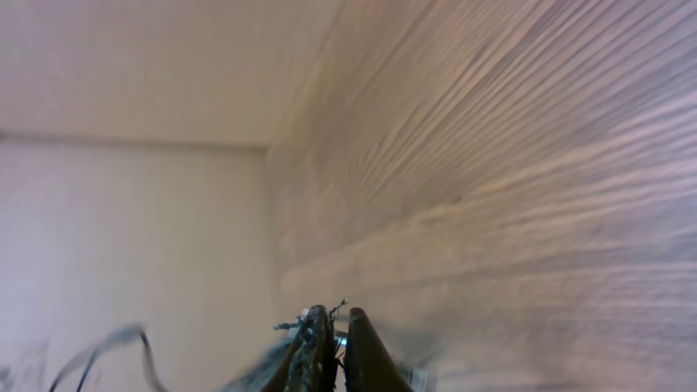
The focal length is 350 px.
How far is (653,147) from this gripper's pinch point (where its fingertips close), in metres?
0.227

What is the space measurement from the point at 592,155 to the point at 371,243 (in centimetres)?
32.6

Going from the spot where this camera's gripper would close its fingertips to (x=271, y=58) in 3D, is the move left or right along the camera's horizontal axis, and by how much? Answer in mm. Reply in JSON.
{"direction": "left", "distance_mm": 143}

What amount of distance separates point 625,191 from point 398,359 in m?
0.351

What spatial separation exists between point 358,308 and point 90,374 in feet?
2.242

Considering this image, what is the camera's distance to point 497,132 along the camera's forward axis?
31.1 cm

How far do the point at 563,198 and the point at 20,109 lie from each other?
3.154 feet

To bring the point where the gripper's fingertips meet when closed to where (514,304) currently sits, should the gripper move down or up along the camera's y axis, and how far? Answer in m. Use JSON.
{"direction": "down", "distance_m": 0.060}

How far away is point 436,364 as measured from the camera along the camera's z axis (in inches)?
15.82

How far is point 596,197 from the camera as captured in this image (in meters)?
0.240

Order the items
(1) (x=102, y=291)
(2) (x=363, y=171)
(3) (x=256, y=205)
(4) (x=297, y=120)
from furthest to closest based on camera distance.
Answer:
(3) (x=256, y=205)
(1) (x=102, y=291)
(4) (x=297, y=120)
(2) (x=363, y=171)

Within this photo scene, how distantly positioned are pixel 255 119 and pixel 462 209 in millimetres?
668

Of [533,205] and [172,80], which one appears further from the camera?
[172,80]

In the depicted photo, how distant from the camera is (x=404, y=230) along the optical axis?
0.445 meters

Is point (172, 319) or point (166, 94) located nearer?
point (166, 94)

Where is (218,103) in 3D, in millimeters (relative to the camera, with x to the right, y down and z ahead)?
(-290, -205, 803)

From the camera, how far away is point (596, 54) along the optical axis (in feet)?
0.774

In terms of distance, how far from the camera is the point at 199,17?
56.3 centimetres

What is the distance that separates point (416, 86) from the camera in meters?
0.410

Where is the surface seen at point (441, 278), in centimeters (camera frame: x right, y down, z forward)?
(10.5, 9.2, 38.7)

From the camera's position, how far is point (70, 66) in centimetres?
62.4

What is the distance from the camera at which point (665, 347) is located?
21.0cm

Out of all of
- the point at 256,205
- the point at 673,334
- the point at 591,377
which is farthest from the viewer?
the point at 256,205

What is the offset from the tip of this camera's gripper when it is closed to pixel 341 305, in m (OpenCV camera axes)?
(-0.007, 0.164, 0.536)

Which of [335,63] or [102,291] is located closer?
[335,63]

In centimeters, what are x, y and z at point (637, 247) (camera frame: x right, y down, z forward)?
(18.3, 3.4, 21.9)

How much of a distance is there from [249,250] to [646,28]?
965 mm
